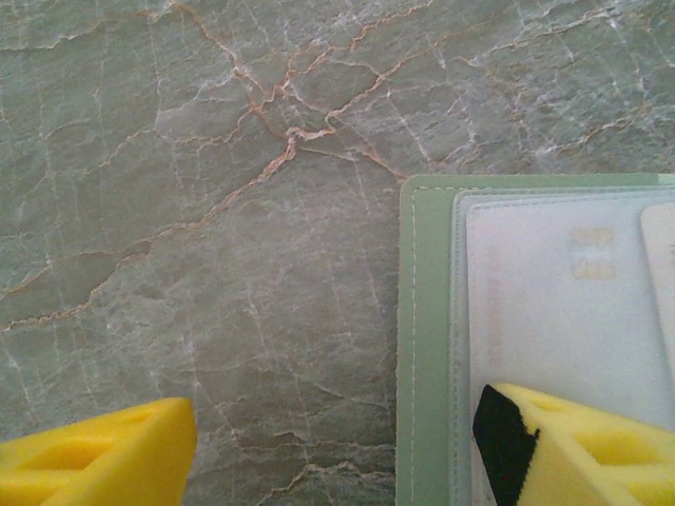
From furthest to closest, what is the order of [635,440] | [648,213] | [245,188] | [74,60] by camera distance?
[74,60]
[245,188]
[648,213]
[635,440]

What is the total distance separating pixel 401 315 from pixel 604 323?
46mm

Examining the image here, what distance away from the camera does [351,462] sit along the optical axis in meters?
0.105

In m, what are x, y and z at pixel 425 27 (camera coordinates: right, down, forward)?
(0.026, -0.063, 0.115)

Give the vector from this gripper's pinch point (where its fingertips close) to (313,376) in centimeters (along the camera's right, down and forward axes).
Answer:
(-0.6, -0.2, 1.7)

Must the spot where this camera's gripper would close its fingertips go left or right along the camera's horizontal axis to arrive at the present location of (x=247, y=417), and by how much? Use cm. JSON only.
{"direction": "left", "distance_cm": 2.4}

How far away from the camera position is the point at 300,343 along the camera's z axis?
0.112m

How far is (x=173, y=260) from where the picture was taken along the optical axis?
12.3cm

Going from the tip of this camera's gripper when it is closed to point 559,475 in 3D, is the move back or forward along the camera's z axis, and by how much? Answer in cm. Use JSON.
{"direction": "back", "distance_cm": 3.1}

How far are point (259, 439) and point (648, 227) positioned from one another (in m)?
0.109

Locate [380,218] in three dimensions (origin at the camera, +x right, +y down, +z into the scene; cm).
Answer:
(1.3, -0.9, 11.1)

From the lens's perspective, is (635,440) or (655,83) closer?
(635,440)

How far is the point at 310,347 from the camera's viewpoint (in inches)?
4.38

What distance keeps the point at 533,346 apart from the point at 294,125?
0.086 meters

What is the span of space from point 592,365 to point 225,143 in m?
0.113

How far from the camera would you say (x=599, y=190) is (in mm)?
99

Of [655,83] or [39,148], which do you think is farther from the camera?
[39,148]

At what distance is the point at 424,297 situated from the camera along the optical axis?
105 mm

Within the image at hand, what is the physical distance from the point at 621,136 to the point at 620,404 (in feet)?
0.208

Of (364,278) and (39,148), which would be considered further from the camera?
(39,148)

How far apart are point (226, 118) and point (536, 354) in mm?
107

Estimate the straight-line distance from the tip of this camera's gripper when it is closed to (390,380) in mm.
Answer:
18

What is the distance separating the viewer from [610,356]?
0.093 meters

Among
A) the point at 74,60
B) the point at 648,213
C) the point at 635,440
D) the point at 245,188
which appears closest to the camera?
the point at 635,440

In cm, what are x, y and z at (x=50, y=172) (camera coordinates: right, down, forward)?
(-9.4, -2.7, 13.7)

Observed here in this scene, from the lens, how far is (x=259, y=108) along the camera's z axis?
0.405ft

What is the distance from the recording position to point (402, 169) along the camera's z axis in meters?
0.112
